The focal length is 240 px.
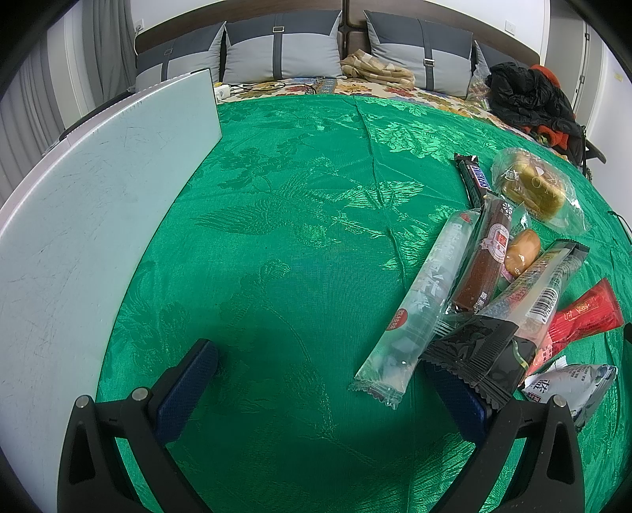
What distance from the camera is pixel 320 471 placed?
0.078 m

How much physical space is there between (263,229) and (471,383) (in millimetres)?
146

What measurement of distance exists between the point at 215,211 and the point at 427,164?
207 mm

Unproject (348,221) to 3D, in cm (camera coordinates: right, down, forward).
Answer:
(2.0, -3.4, 16.2)

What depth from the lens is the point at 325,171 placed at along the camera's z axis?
200 millimetres

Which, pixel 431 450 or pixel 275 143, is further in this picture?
pixel 275 143

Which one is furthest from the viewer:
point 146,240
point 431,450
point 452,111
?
point 452,111

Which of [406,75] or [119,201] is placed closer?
[119,201]

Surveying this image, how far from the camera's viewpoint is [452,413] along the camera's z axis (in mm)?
72

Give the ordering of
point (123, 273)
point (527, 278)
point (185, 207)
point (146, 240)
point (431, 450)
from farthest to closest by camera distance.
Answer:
point (185, 207) > point (146, 240) > point (123, 273) > point (527, 278) > point (431, 450)

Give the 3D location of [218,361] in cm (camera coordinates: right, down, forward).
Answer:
(-4.9, 4.4, 10.7)

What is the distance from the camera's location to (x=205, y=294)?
129 mm

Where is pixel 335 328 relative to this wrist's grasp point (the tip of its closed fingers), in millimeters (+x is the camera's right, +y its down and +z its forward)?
(9, -7, -12)

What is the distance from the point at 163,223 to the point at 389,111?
358 mm

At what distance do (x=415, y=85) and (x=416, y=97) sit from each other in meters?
0.263

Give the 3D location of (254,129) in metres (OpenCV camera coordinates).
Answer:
(-0.084, -0.186, 0.270)

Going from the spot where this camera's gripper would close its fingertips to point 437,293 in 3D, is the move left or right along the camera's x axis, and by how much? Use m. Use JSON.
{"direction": "right", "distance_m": 0.063}

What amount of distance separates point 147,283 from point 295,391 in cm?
11.8

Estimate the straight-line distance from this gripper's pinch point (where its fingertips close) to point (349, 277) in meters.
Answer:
0.037

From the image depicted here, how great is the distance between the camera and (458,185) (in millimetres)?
197

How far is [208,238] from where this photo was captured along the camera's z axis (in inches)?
6.10

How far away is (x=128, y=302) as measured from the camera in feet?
0.406

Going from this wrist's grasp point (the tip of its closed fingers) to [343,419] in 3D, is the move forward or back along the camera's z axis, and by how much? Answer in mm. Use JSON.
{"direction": "back", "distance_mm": 38}

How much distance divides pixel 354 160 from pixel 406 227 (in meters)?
0.096

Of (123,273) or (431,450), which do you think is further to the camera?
(123,273)

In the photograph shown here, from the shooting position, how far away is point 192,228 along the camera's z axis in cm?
16.2

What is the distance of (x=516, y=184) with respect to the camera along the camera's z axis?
17.3 cm
